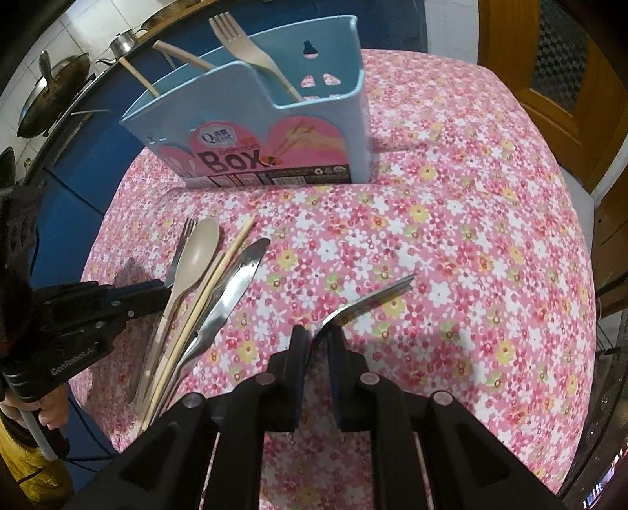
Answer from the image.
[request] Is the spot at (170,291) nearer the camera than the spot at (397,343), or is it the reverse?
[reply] spot at (397,343)
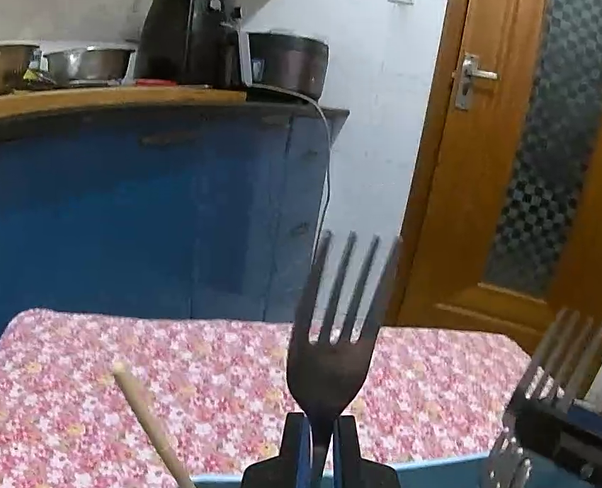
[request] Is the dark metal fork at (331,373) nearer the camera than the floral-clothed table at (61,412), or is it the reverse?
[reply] dark metal fork
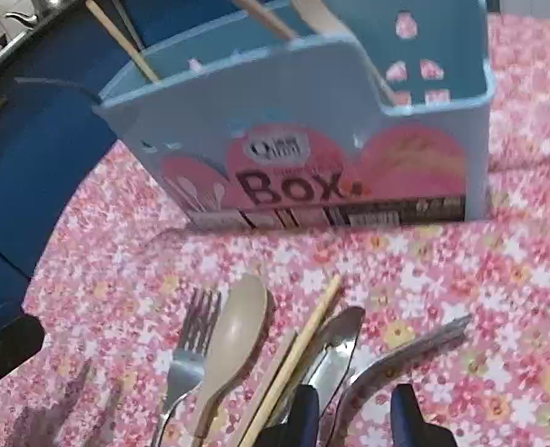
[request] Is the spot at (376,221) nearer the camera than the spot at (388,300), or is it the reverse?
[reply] spot at (388,300)
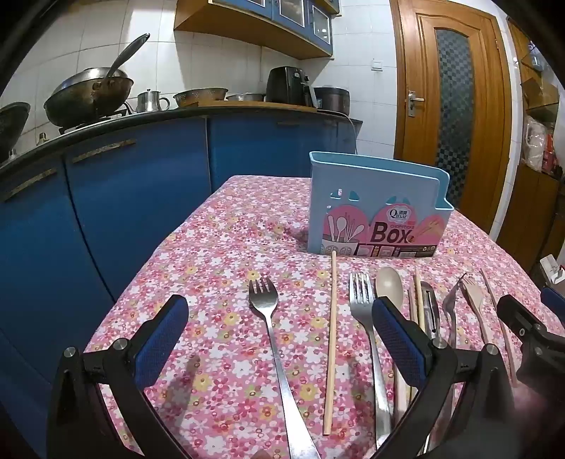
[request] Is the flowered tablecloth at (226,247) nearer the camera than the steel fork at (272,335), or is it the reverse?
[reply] steel fork
